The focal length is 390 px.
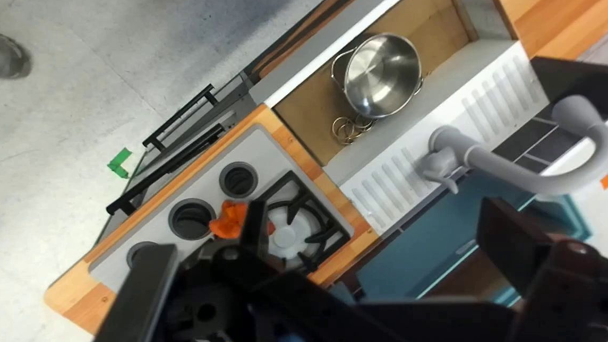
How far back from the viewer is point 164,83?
982 millimetres

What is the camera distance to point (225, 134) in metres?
0.50

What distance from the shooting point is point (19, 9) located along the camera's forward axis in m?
0.88

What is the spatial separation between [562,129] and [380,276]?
0.31m

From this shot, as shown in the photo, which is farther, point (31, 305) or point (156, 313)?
point (31, 305)

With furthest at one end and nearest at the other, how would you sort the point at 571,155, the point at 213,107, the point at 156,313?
the point at 213,107 → the point at 571,155 → the point at 156,313

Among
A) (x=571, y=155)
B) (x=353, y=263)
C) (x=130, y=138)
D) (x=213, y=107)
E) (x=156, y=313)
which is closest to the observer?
(x=156, y=313)

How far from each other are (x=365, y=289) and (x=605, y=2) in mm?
514

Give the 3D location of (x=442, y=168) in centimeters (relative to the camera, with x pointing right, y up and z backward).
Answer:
(18.0, 0.4, -50.4)

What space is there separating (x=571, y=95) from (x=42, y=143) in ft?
3.62

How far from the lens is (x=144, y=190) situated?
1.865 ft

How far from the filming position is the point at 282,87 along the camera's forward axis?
524 millimetres

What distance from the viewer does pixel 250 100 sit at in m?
0.64

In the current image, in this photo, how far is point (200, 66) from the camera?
984mm

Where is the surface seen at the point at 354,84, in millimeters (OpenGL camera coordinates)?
(76, 129, -576)

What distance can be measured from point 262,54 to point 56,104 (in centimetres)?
51.2

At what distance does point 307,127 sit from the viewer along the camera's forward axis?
60.2cm

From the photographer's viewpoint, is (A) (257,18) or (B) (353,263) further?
(A) (257,18)

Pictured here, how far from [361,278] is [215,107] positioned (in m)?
0.47

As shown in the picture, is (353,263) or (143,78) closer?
(353,263)

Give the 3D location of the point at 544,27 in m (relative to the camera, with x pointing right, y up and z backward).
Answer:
(0.330, 0.196, -0.529)

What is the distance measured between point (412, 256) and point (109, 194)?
84.8 cm

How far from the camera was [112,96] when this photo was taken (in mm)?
969
